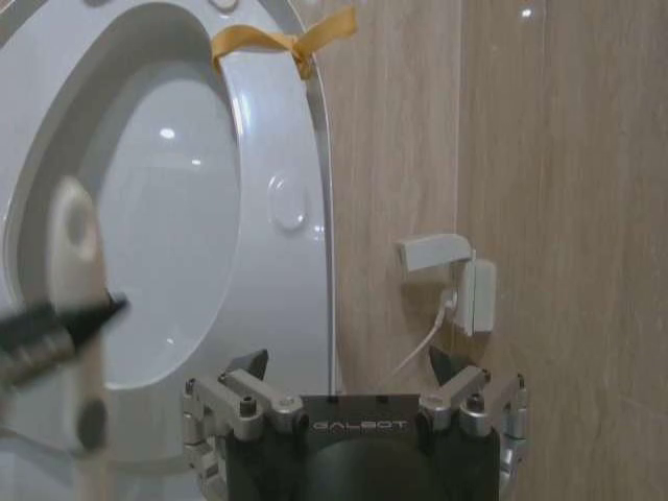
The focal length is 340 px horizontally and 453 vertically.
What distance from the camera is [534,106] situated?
0.50m

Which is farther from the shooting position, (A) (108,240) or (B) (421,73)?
(B) (421,73)

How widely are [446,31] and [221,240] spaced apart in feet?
1.79

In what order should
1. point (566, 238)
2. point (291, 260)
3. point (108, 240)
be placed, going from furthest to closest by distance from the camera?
point (566, 238) → point (108, 240) → point (291, 260)

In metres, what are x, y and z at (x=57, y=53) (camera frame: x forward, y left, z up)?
(0.339, 0.286, 0.156)

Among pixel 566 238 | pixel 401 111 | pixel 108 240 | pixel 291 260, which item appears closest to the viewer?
pixel 291 260

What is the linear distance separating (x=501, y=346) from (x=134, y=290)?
559 mm

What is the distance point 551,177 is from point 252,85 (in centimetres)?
40.6

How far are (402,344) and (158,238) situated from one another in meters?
0.42

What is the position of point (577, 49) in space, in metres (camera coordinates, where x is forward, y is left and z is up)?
(0.417, -0.296, 0.195)

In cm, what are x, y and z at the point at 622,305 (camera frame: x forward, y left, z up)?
(36.2, -30.4, -3.8)

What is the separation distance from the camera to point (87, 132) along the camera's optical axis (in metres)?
0.35

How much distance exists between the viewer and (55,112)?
1.069 ft

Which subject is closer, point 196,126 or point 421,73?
point 196,126

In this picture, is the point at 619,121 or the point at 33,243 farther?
the point at 619,121

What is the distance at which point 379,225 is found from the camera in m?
0.62

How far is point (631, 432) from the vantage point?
35.4cm

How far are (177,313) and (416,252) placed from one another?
1.141ft

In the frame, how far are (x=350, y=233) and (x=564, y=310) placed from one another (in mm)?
339

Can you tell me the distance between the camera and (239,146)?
0.32 metres

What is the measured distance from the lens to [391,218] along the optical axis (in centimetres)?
62.7

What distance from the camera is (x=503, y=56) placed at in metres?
0.57

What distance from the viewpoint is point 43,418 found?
0.941ft
